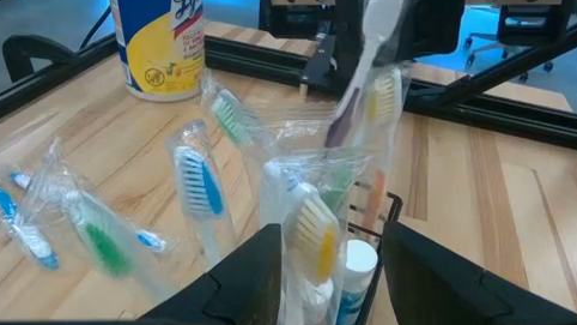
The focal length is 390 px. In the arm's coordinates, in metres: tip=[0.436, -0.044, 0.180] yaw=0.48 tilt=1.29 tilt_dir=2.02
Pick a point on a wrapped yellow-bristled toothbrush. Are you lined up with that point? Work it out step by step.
Wrapped yellow-bristled toothbrush: pixel (316, 239)
Where the gripper would land if lowered straight down: below the image
Offset right in the image ≈ -0.006 m
Offset up in the image ≈ -0.005 m (measured parallel to the ground, though from here the point appears above the landing spot)
Image right, in the arm's axes = (cos(yaw), sin(yaw)) = (cos(0.48), sin(0.48)) = (0.887, 0.462)
Image up, in the arm's axes = (-sin(yaw), cos(yaw)) = (-0.462, 0.887)
Move = offset right · image right + offset up · image up = -0.006 · (0.887, 0.462) + (-0.005) · (-0.462, 0.887) = (-0.003, -0.007) m
Target = tip + move = (0.436, -0.044) + (-0.003, -0.007) = (0.433, -0.051) m
Distance to move = √((-0.003)² + (-0.007)²) = 0.008 m
Lined up (within 0.02 m)? 0.008 < 0.02, so yes
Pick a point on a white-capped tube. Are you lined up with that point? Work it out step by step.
White-capped tube: pixel (357, 263)
Where the gripper would land if lowered straight down: below the image
Offset right in the image ≈ 0.031 m
Offset up in the image ≈ 0.063 m
Image right, in the arm's axes = (cos(yaw), sin(yaw)) = (cos(0.48), sin(0.48)) = (0.887, 0.462)
Image up, in the arm's axes = (-sin(yaw), cos(yaw)) = (-0.462, 0.887)
Move = offset right · image right + offset up · image up = 0.031 · (0.887, 0.462) + 0.063 · (-0.462, 0.887) = (-0.002, 0.070) m
Target = tip + move = (0.436, -0.044) + (-0.002, 0.070) = (0.434, 0.026) m
Distance to move = √((-0.002)² + 0.070²) = 0.070 m
Lined up (within 0.02 m)? 0.070 ≥ 0.02, so no
